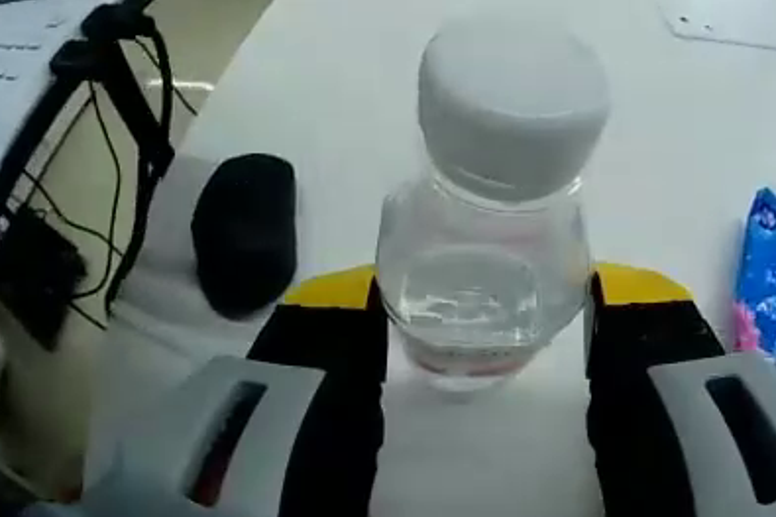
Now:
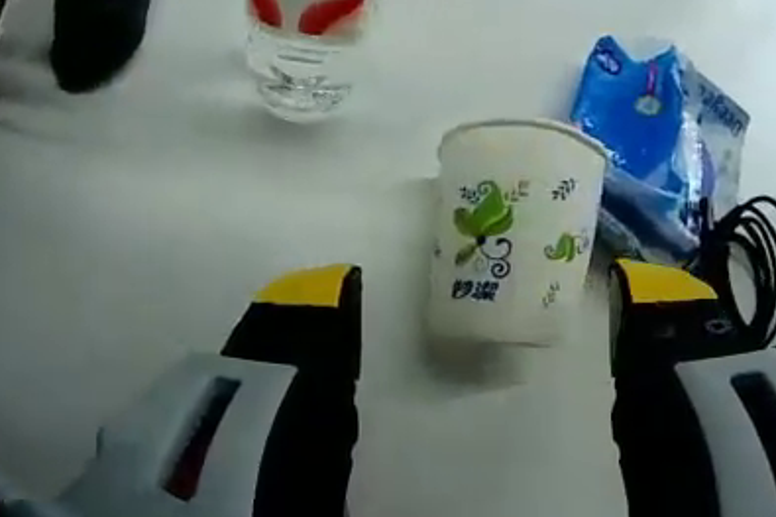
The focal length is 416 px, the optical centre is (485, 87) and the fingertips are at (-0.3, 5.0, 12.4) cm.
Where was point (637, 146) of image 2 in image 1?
out of view
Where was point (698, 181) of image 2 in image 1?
out of view
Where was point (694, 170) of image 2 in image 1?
out of view
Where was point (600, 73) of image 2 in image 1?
[759, 232]
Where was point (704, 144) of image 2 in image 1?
out of view
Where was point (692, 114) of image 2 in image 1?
out of view
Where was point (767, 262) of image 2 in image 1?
out of view
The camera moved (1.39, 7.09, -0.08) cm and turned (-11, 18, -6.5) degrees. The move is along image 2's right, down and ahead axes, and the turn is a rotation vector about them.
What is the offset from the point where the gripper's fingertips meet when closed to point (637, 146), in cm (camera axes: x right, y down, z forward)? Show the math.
Match in image 1: out of view, so can't triangulate
Depth by eye ≈ 22.9 cm
Right of the camera ≈ 8.8 cm
Down from the camera ≈ 3.5 cm
Offset = (right, down, depth) − fingertips = (8.8, 3.5, 22.9) − (-0.3, 5.0, 12.4) = (9.1, -1.5, 10.5) cm
Between the fingers? no
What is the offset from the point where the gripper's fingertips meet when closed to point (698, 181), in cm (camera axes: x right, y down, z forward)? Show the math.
Match in image 1: out of view, so can't triangulate
Depth by eye ≈ 24.8 cm
Right of the camera ≈ 14.3 cm
Down from the camera ≈ 6.4 cm
Offset = (right, down, depth) − fingertips = (14.3, 6.4, 24.8) − (-0.3, 5.0, 12.4) = (14.6, 1.4, 12.4) cm
Between the fingers? no
